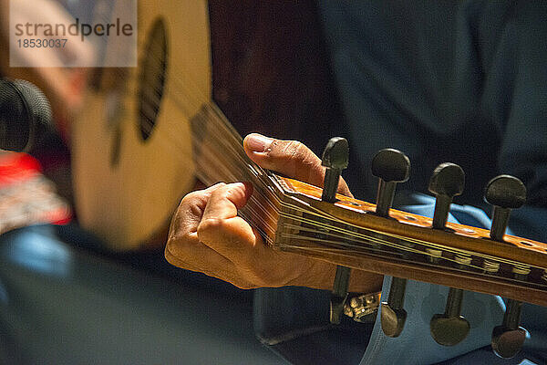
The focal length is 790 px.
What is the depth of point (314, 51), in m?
0.66
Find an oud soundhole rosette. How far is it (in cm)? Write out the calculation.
Position in the image: (152, 78)
Endpoints: (144, 140), (160, 17)
Apparent size = √((160 - 144)² + (140 - 17)²) = 124 px
True size ≈ 10.5 cm
Depth = focal length × true size / apparent size = 790 × 10.5 / 124 = 66.9 cm
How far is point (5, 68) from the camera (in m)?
0.80
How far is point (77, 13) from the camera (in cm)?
76.1
